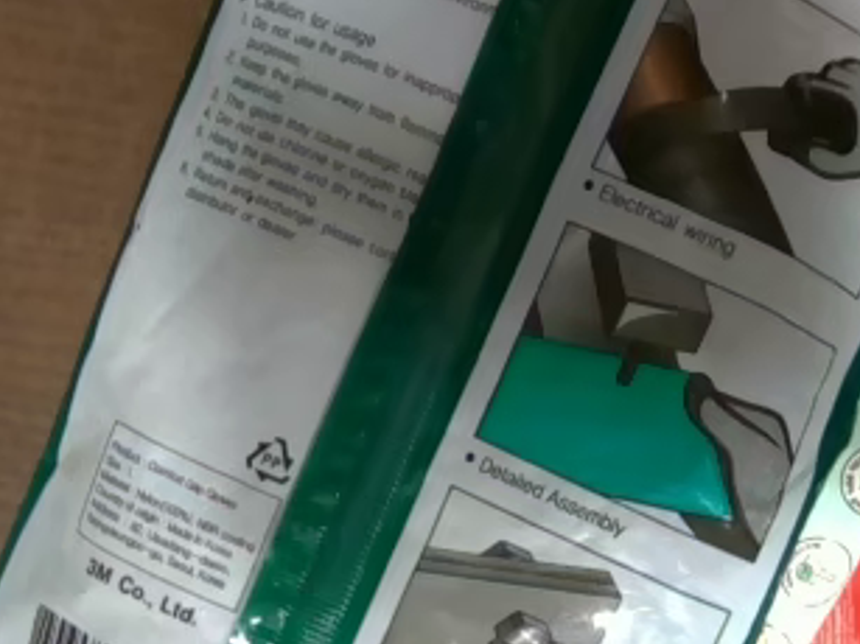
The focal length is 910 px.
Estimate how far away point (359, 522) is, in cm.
15.5
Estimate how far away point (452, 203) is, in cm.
14.9
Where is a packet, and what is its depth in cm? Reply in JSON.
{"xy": [309, 494], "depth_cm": 15.6}
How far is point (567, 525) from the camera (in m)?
0.150
